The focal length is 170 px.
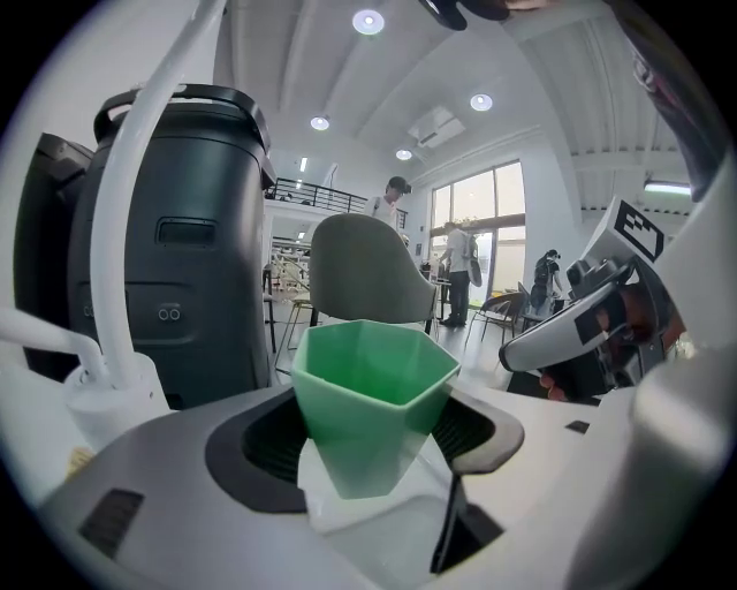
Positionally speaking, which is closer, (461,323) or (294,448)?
(294,448)

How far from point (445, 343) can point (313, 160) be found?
615.4 cm

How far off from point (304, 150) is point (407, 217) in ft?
14.391

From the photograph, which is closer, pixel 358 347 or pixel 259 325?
pixel 358 347

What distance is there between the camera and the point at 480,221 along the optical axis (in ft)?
13.820

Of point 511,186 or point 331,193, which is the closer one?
point 511,186

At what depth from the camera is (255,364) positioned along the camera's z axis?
386 millimetres

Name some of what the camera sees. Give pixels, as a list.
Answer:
- dark grey machine (173,266)
- green faceted plastic cup (372,396)

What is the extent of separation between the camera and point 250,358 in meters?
0.370

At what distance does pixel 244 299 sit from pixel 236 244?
0.126 meters

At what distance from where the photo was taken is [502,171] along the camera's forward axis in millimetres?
3390

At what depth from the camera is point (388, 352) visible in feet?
0.369

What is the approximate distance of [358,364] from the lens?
117 millimetres

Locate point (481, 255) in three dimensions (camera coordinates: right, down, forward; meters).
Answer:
(3.201, -1.167, 4.295)

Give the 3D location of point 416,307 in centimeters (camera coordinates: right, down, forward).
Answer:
(13.8, 2.9, 48.0)

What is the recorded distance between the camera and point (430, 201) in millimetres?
5565

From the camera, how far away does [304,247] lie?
509.8 centimetres

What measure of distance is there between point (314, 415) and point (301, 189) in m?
6.179
